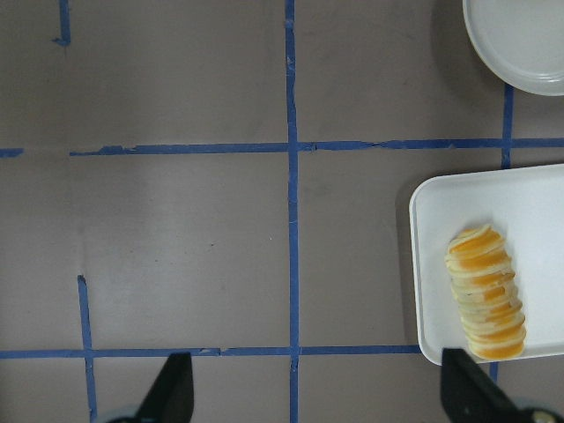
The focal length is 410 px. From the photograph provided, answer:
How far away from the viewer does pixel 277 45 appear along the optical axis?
0.44 m

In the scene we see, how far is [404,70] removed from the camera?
44.1 cm

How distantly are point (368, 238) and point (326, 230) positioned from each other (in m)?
0.05

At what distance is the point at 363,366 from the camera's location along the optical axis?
491 millimetres

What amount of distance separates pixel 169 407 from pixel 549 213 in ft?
1.59

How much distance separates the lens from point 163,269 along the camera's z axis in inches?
18.67

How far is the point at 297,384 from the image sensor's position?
0.49 m

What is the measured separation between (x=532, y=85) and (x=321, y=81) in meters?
0.22

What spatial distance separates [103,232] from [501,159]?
456 millimetres

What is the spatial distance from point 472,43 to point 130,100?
0.36m

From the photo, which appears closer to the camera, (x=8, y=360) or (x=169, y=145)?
(x=169, y=145)

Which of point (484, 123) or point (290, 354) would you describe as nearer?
point (484, 123)

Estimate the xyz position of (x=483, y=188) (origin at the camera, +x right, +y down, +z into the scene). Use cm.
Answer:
(22.4, -2.8, 45.6)

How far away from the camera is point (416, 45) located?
1.433ft

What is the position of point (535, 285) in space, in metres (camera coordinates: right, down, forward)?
(0.292, 0.084, 0.472)

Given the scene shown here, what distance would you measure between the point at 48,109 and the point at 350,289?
39.4 centimetres

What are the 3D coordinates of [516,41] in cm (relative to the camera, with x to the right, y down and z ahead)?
(24.7, -18.1, 43.1)

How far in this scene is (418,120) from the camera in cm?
44.8

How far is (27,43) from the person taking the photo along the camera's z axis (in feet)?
1.44

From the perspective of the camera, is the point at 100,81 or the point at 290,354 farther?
the point at 290,354

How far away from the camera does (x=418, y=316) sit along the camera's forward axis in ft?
1.53
